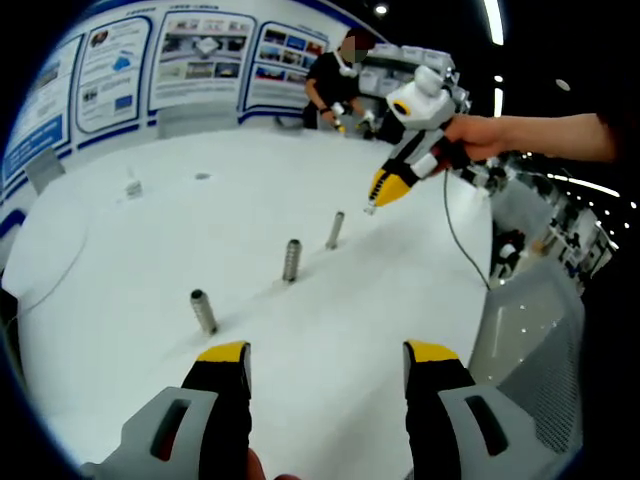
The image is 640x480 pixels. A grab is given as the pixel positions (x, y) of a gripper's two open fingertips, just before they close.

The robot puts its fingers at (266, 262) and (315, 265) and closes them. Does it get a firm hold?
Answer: Yes

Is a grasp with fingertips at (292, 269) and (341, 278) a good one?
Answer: No

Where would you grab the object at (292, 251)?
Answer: [[268, 256], [315, 269]]

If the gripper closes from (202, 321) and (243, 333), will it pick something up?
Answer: No

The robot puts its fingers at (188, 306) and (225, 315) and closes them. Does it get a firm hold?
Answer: Yes

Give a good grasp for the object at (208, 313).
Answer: [[187, 322], [223, 308]]

